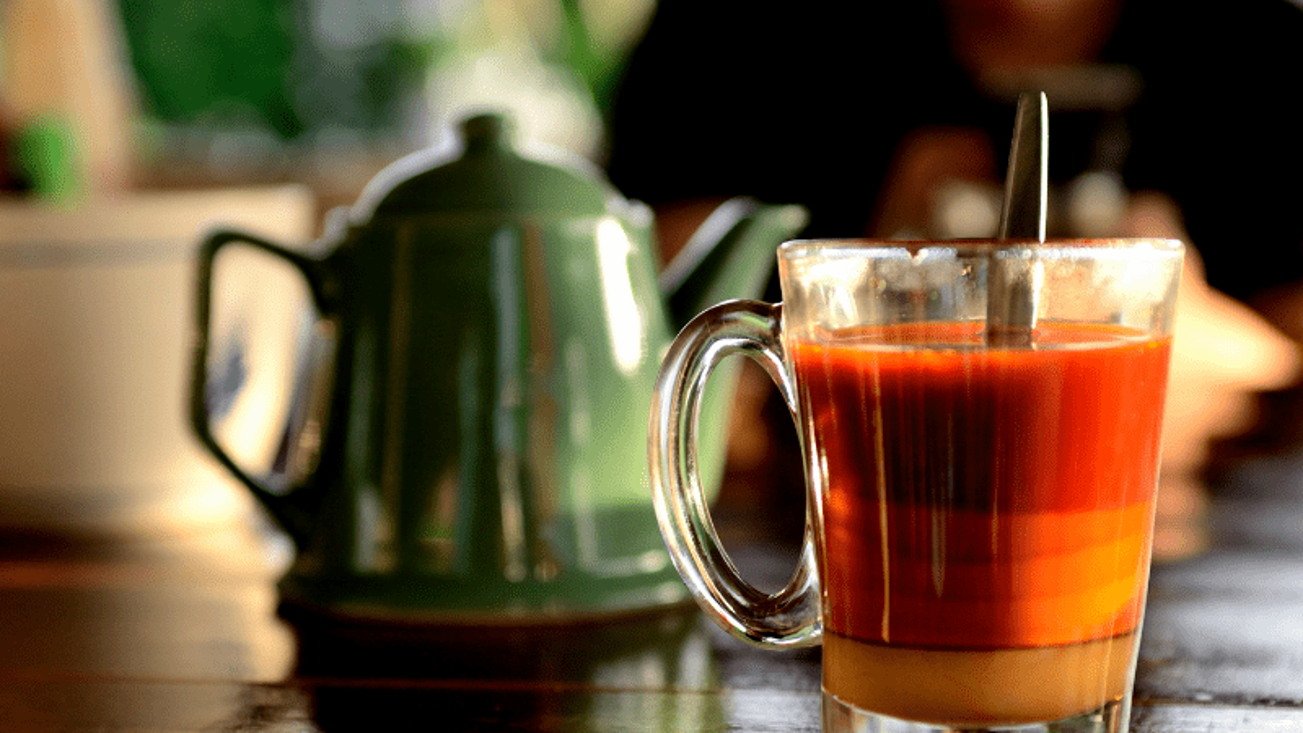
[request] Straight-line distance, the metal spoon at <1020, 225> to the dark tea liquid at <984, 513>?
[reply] about 0.065m
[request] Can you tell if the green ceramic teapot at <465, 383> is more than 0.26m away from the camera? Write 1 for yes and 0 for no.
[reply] 1
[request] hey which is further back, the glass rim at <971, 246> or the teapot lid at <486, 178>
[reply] the teapot lid
